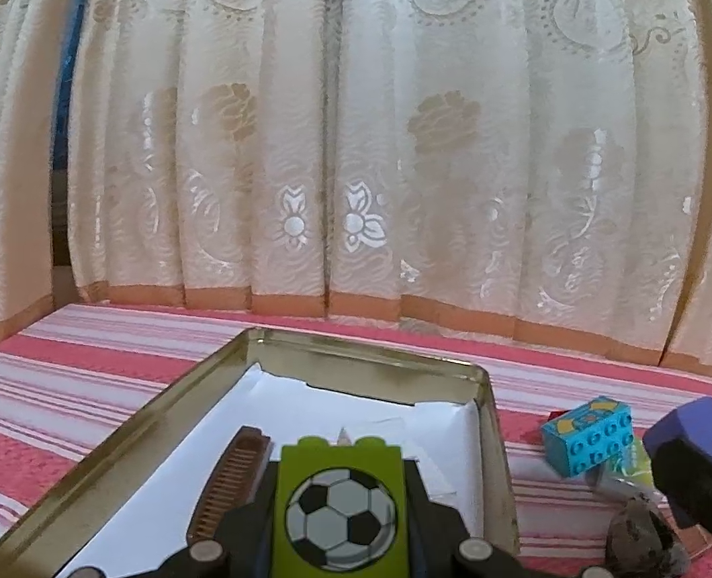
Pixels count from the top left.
For my depth test, please say which of point x=208, y=309 and the open tin at x=244, y=352 is the farther object. Use a full sentence.

Out of point x=208, y=309 and the open tin at x=244, y=352, the one further from the camera is point x=208, y=309.

For my depth test, please say which of the curtain at x=352, y=145 and point x=443, y=391 is the farther object. Use a full sentence.

Out of the curtain at x=352, y=145 and point x=443, y=391, the one further from the camera is the curtain at x=352, y=145.

For my depth test, please say which of point x=354, y=385 and point x=592, y=280 is the farther object. Use a full sentence.

Out of point x=354, y=385 and point x=592, y=280, the one further from the camera is point x=592, y=280.

For my depth test, please say which of point x=335, y=458 and point x=325, y=74 is the farther object. Use a full sentence.

Out of point x=335, y=458 and point x=325, y=74, the one further from the camera is point x=325, y=74.

Is point x=185, y=390 at less than 400mm from the camera? True or false?

True

dist the open tin at x=244, y=352 to the curtain at x=352, y=145? Roughly is fine. Use a full sentence.

The distance of the open tin at x=244, y=352 from the curtain at x=352, y=145 is about 254mm.

Not the pixel distance, the real one: how far is point x=335, y=458 from point x=185, y=390? Roughly is fine. Use a full sentence.

The direct distance between point x=335, y=458 and point x=185, y=390 works out to 180mm.

